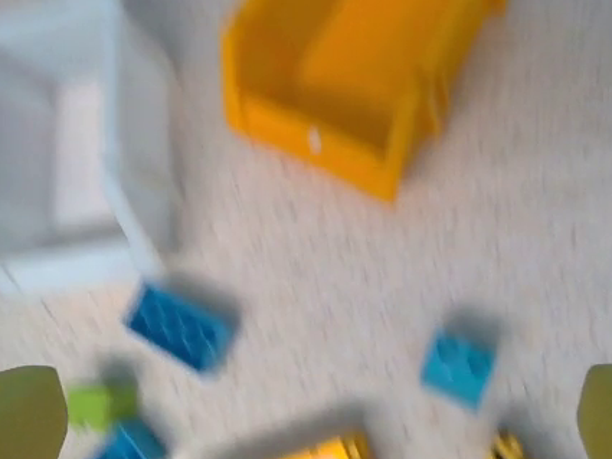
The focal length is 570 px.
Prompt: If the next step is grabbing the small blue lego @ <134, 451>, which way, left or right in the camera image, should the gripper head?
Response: left

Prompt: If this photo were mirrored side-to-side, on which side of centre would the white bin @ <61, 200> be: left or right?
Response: right

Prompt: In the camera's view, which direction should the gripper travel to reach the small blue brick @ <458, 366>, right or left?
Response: right

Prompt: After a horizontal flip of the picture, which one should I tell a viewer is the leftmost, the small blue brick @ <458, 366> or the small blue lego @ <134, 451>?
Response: the small blue brick

